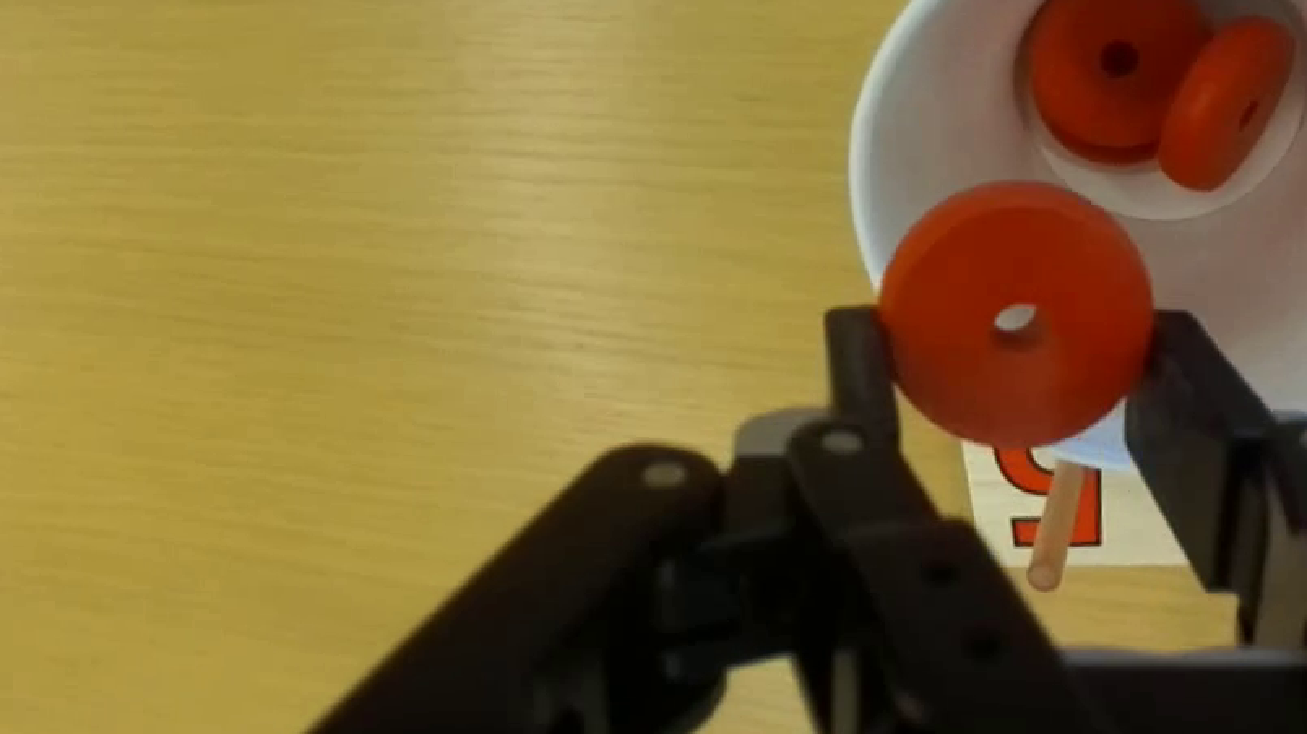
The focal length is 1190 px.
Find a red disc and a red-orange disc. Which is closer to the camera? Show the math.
Red disc: at (1012, 288), depth: about 16.0 cm
Red-orange disc: at (1236, 82), depth: about 23.0 cm
Depths: 16.0 < 23.0
Answer: red disc
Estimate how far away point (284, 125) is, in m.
0.348
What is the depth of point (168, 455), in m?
0.398
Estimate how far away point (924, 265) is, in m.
0.161
